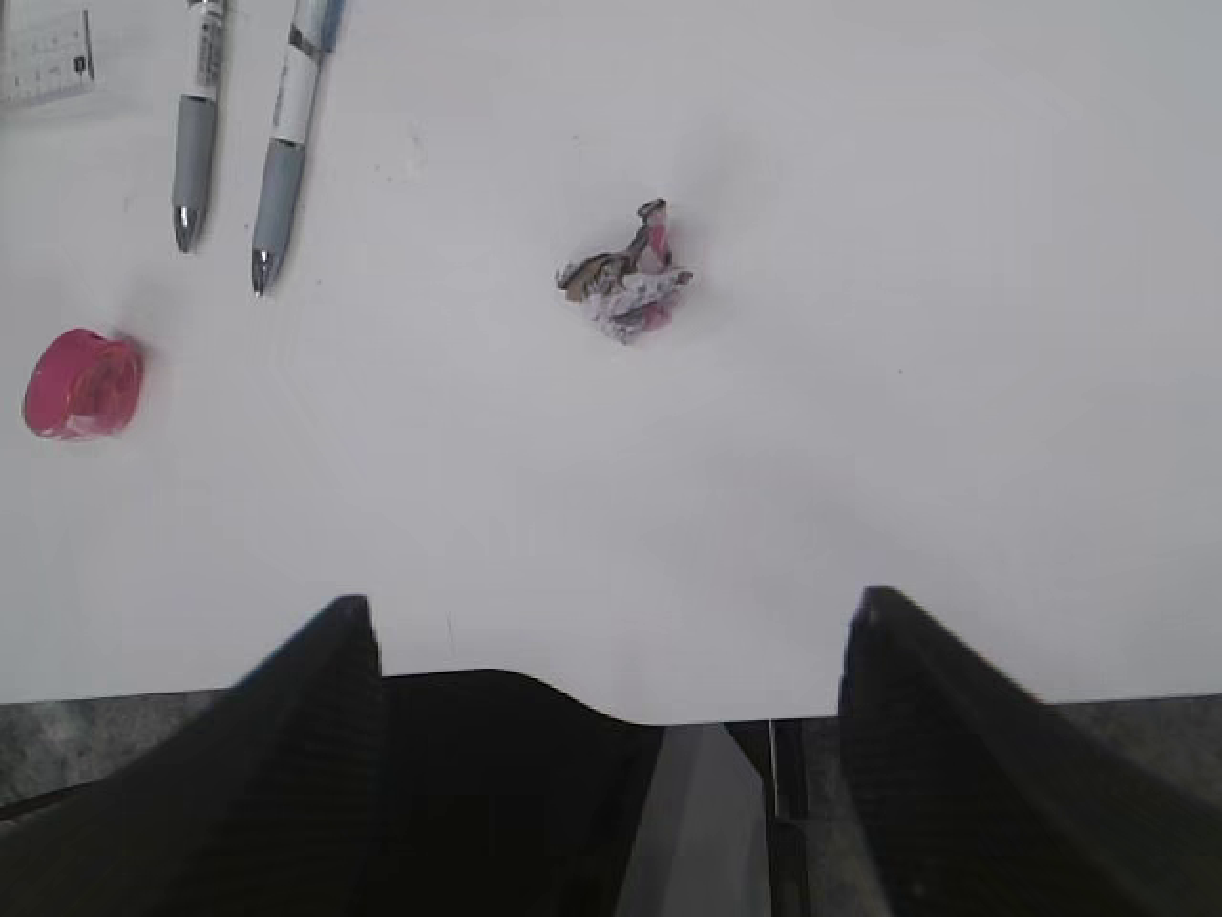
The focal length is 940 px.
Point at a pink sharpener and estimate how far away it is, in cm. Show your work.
Position in the image: (83, 379)
Edges: (31, 377), (140, 396)
Span in pixels = sqrt((140 - 31)**2 + (396 - 377)**2) = 111 px
Actual span ~ 3.9 cm
Depth = focal length * actual span / span in pixels = 940 * 3.9 / 111 = 33.0 cm
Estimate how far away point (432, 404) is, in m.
0.343
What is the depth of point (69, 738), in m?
1.348
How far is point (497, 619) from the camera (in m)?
0.344
